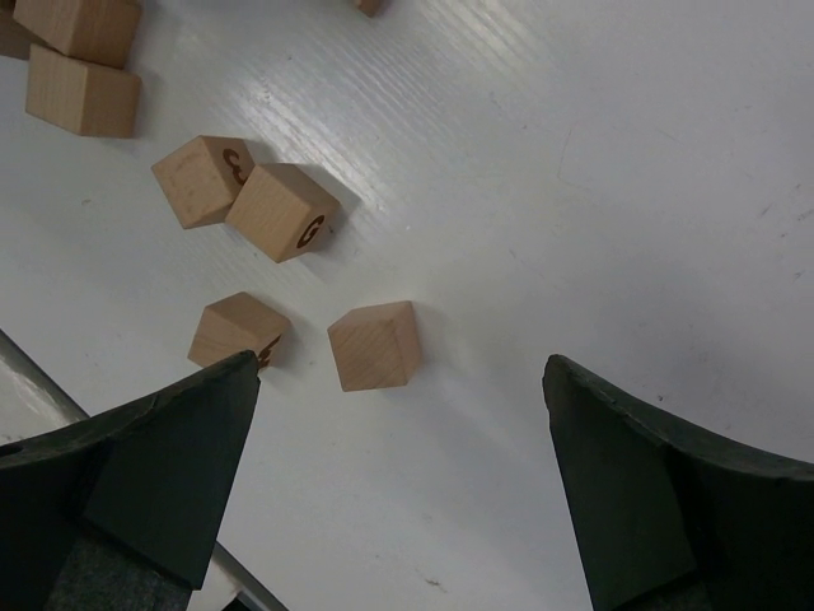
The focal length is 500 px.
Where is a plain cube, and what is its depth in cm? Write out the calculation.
Position in the image: (201, 178)
Edges: (168, 201), (251, 157)
Span in the image = √((251 - 168)² + (201 - 157)²) = 94 px
Physical span ≈ 4.1 cm
Distance from the camera = focal length · physical span / span in the image = 500 · 4.1 / 94 = 21.8 cm
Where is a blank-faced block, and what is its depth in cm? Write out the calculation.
Position in the image: (374, 340)
Edges: (333, 355), (417, 340)
Span in the image = √((417 - 333)² + (355 - 340)²) = 85 px
Physical span ≈ 3.7 cm
Distance from the camera = focal length · physical span / span in the image = 500 · 3.7 / 85 = 21.8 cm
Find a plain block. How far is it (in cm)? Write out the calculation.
Position in the image: (85, 98)
Edges: (70, 130), (90, 63)
Span in the image = √((90 - 70)² + (130 - 63)²) = 70 px
Physical span ≈ 3.0 cm
Distance from the camera = focal length · physical span / span in the image = 500 · 3.0 / 70 = 21.4 cm
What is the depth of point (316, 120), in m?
0.218
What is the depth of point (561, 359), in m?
0.138
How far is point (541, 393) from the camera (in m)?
0.226
